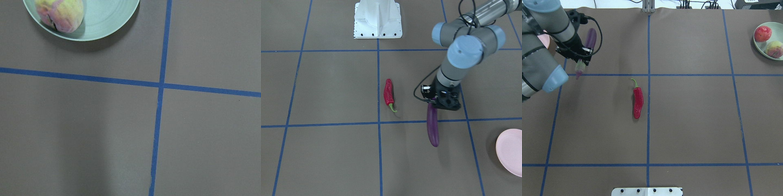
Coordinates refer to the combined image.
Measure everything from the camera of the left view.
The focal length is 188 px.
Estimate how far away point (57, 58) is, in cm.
37.5
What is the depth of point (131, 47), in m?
0.382
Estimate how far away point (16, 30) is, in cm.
37.0
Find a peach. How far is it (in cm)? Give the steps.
Pixel: (60, 14)
Opposite edges: (40, 16), (83, 16)
Span in pixels = 83 - 40 = 43 px
Real span ≈ 7.2 cm
Depth = focal length * real span / span in pixels = 188 * 7.2 / 43 = 31.5 cm
